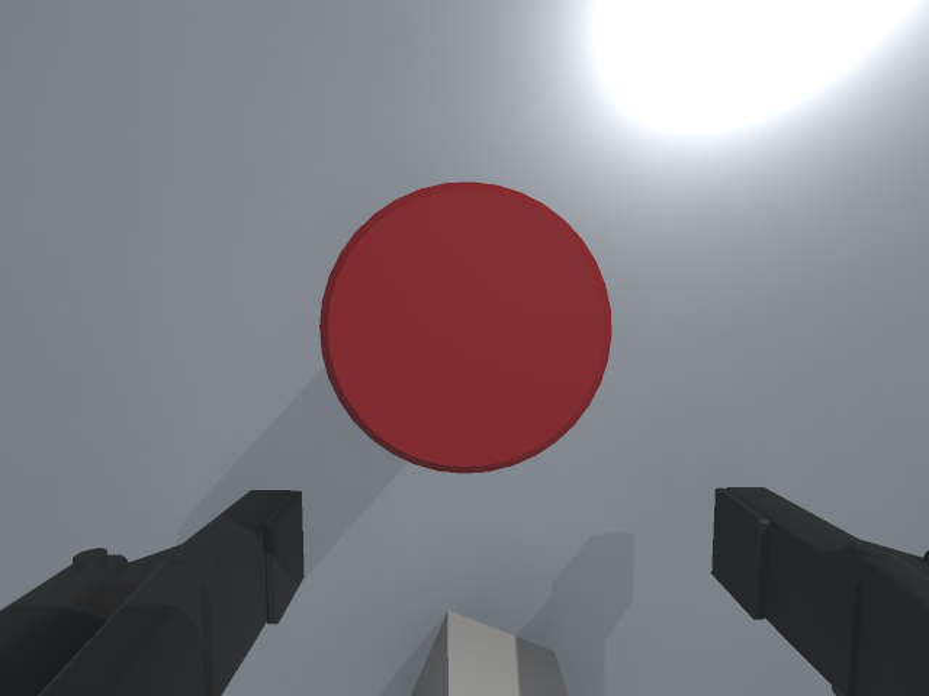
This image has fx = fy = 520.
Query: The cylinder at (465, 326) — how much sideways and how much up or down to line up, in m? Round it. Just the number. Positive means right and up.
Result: [-0.01, 0.05]
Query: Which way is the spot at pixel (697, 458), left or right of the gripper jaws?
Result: right
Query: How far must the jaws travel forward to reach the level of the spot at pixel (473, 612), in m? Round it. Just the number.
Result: 0.03
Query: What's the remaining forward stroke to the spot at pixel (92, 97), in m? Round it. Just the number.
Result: 0.03
